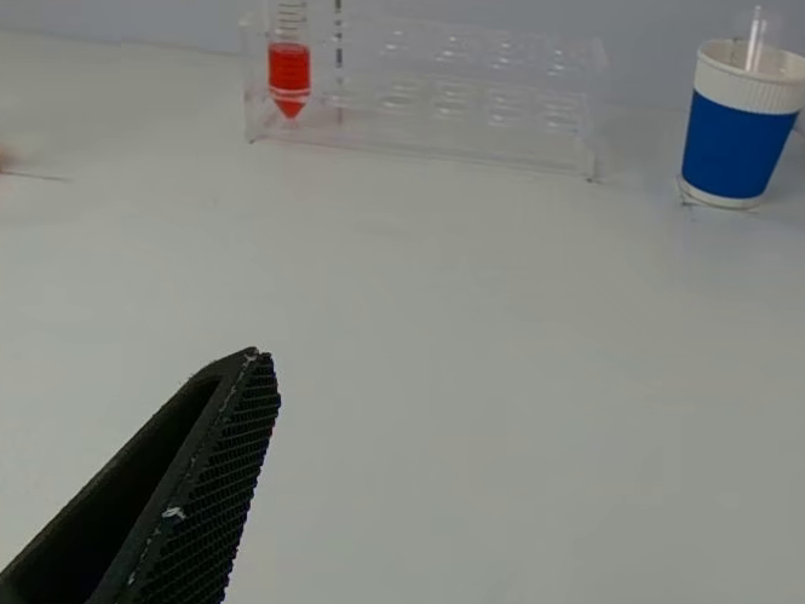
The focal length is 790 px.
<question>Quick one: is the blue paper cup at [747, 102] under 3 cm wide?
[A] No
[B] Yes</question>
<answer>A</answer>
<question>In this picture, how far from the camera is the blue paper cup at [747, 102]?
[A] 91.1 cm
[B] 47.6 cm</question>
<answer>B</answer>
